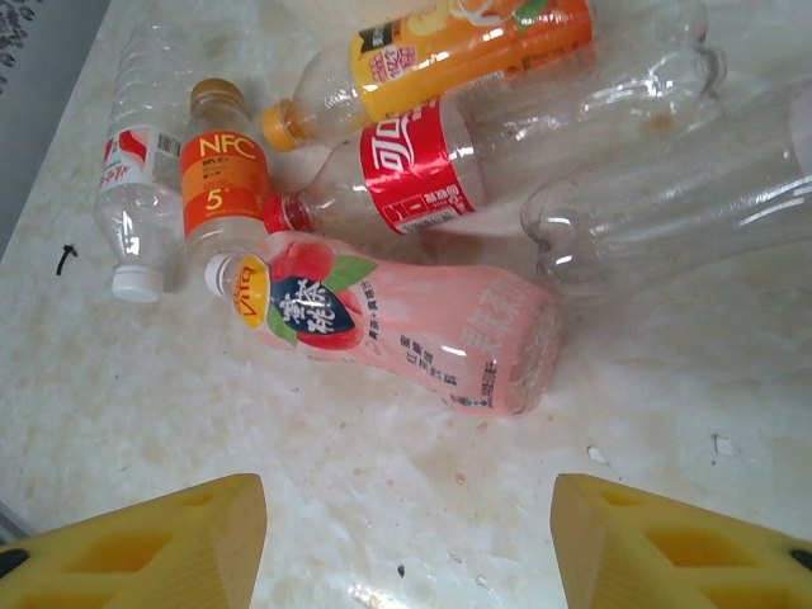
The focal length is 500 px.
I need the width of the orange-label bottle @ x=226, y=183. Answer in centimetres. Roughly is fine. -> 6
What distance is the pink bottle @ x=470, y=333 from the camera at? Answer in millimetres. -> 199
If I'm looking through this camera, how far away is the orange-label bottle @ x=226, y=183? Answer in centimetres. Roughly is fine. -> 31
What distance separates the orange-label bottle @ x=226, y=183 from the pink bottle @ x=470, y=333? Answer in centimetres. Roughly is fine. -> 20
